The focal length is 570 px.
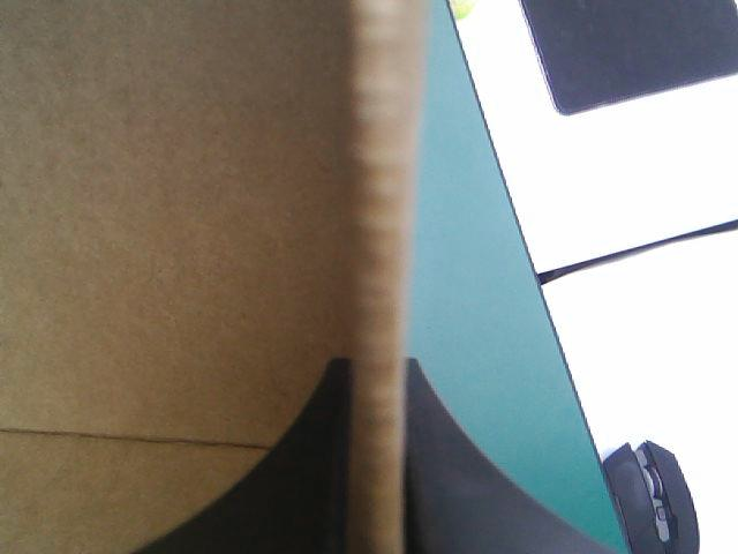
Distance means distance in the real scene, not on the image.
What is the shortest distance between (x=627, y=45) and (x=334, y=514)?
0.410 m

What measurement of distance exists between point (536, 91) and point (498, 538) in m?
0.363

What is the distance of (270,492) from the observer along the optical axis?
0.072 m

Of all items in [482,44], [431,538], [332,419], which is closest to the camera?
[431,538]

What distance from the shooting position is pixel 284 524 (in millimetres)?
64

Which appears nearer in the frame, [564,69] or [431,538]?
[431,538]

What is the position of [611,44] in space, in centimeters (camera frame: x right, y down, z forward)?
(16.6, -14.0, 39.1)

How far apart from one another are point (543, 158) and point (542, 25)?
92mm

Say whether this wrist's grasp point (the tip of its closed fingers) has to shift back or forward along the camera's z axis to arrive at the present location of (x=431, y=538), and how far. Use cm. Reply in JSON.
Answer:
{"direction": "back", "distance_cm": 6.0}

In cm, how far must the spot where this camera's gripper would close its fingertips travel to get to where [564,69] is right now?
33.2

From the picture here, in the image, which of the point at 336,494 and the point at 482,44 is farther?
the point at 482,44

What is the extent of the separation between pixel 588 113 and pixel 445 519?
371mm

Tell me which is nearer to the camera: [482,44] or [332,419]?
[332,419]

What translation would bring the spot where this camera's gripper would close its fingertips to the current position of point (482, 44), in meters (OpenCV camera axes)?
(0.075, -0.169, 0.260)

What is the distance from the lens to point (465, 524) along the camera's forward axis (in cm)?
6.5

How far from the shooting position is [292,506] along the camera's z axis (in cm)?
6.8

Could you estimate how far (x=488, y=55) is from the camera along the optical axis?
1.252ft

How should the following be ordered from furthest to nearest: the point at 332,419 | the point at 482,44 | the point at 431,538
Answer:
the point at 482,44, the point at 332,419, the point at 431,538

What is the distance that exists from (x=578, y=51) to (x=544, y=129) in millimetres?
60

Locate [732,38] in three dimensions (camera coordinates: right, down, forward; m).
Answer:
(0.256, -0.148, 0.402)

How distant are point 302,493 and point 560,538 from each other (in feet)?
0.100

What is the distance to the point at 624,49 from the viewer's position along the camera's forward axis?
0.392 meters

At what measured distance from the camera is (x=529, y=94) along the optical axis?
0.382 meters

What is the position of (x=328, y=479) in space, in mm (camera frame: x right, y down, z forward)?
(-5, 30, 75)

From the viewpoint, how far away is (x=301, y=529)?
6.3cm

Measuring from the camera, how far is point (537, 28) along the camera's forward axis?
1.272 feet
